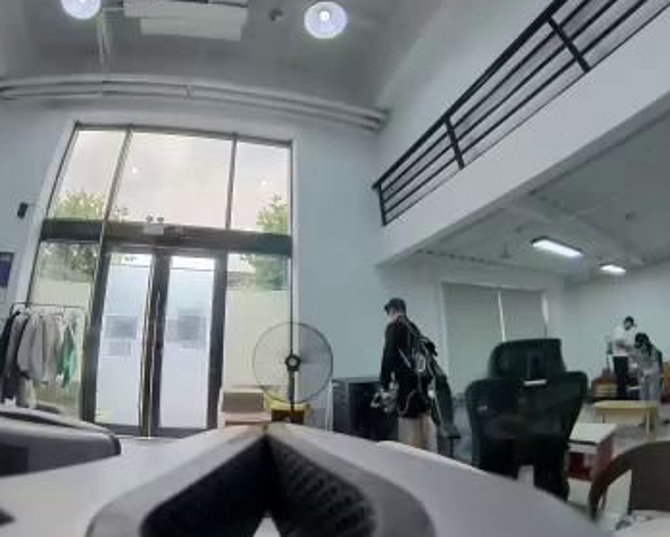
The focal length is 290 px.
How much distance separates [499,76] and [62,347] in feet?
18.320

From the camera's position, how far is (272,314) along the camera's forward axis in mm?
3797

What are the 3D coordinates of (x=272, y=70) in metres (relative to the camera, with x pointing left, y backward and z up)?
(0.928, -4.384, 3.422)

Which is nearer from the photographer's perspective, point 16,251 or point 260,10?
point 16,251

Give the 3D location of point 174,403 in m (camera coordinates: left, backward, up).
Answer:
(1.888, -2.947, -1.660)

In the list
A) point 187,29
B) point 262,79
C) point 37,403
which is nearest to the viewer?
point 37,403

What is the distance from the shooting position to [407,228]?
3768 mm

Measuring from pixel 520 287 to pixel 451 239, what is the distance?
295.8 centimetres

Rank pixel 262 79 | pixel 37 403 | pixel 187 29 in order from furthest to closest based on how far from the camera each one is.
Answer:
pixel 262 79 → pixel 187 29 → pixel 37 403

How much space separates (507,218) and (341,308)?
2399 mm

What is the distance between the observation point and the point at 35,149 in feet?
8.540

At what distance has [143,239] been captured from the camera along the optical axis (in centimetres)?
324.3

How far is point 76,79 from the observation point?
2680 mm

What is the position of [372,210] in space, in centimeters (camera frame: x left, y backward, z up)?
(-60.3, -464.2, 90.8)

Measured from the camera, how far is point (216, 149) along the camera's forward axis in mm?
4144

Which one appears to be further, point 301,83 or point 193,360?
point 301,83

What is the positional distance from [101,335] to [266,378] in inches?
85.07

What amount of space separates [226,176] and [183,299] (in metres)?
1.983

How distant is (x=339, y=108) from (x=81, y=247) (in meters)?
4.442

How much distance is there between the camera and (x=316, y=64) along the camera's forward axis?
451.4 cm

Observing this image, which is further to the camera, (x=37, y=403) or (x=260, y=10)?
(x=260, y=10)

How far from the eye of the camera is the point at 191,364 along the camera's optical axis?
10.387 ft

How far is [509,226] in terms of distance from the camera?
12.120 feet
